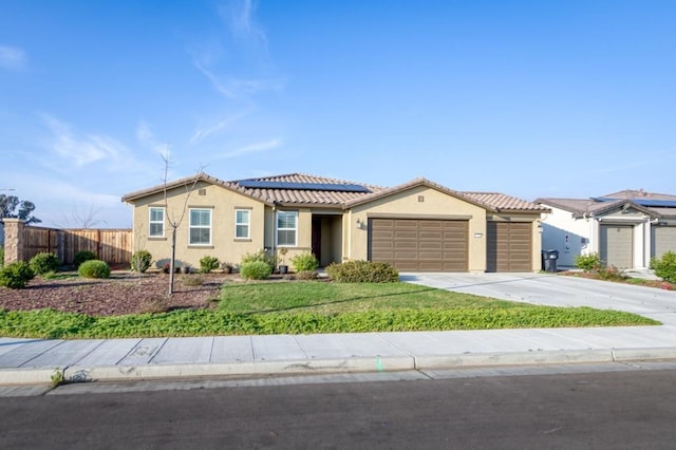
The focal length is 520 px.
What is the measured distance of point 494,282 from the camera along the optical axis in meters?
19.0

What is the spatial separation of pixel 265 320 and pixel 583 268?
16.7 meters

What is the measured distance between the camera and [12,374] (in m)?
6.88

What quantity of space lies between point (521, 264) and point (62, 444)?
22.3 metres

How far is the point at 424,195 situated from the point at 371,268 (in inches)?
266

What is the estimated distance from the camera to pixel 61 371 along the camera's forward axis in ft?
23.0

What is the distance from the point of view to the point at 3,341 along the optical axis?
8727 mm

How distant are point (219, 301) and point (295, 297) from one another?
75.2 inches

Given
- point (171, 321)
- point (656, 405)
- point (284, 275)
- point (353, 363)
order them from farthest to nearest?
point (284, 275)
point (171, 321)
point (353, 363)
point (656, 405)

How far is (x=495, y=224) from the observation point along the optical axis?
24000 mm

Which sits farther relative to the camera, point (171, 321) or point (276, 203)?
point (276, 203)

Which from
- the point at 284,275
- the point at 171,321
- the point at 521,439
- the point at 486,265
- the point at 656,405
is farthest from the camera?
the point at 486,265

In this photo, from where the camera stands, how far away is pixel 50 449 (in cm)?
467

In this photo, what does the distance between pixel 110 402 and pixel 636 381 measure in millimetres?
6800

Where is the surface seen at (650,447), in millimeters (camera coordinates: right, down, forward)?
(2880, 2051, 4820)

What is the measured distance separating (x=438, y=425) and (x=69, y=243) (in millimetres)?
24542

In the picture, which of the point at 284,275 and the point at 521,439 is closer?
the point at 521,439

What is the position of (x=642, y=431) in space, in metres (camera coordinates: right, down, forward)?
(3.05, 2.07, 5.23)

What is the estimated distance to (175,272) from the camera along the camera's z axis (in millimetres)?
20016

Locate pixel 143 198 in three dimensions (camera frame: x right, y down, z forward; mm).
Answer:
(-7717, -1067, 20688)

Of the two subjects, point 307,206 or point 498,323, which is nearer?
point 498,323

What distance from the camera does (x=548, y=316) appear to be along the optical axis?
11273 mm

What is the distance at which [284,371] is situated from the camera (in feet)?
24.5
